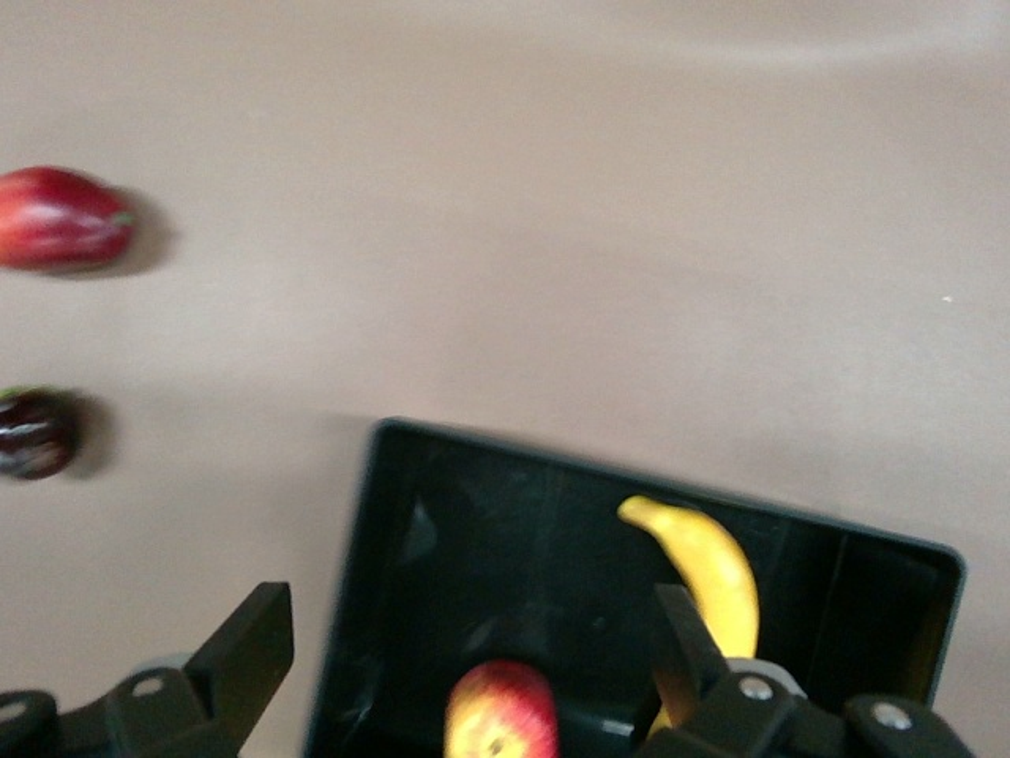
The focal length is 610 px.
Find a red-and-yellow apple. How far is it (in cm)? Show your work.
Location: (502, 714)
Endpoints: (447, 709), (554, 709)
Span in the image = 554 - 447 = 107 px
True span ≈ 6.6 cm
Distance from the camera = focal length × true span / span in the image = 610 × 6.6 / 107 = 37.6 cm
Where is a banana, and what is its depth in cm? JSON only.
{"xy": [703, 569], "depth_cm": 37.5}
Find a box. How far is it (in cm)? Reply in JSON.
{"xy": [474, 551], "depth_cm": 42.4}
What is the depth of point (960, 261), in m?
0.408
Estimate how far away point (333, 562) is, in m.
0.430
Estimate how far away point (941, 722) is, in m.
0.097
